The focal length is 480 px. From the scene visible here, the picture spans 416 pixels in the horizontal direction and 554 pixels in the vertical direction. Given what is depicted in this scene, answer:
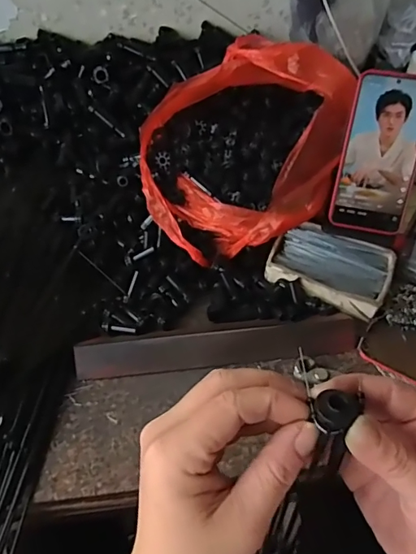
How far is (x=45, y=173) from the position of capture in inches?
24.23

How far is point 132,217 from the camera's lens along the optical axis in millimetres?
564

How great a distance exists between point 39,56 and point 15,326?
0.461 meters

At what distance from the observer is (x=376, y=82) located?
497 millimetres

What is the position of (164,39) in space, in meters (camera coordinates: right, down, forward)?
(-0.071, -0.386, 0.754)

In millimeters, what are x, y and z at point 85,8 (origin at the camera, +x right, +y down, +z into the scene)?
(-188, -412, 704)

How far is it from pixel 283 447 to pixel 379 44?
0.696 metres

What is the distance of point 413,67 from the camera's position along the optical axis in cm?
70.4

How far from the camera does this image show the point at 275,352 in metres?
0.498

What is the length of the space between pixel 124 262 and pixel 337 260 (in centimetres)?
24.4

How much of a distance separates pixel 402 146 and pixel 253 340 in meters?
0.257

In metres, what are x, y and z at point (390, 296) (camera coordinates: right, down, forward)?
(0.198, 0.021, 0.533)

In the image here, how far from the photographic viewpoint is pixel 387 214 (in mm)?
523

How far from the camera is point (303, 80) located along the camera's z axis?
0.529 meters

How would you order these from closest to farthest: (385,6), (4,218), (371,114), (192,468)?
1. (192,468)
2. (371,114)
3. (4,218)
4. (385,6)

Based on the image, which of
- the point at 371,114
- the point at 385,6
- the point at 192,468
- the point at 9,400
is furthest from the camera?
the point at 385,6

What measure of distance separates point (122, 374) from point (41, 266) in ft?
0.494

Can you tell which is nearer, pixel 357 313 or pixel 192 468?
pixel 192 468

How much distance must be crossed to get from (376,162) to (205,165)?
0.186 metres

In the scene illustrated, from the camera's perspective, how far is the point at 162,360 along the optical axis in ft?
1.581

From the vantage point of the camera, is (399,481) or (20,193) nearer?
(399,481)

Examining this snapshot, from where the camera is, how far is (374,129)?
0.503 m

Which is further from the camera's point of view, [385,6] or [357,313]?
[385,6]
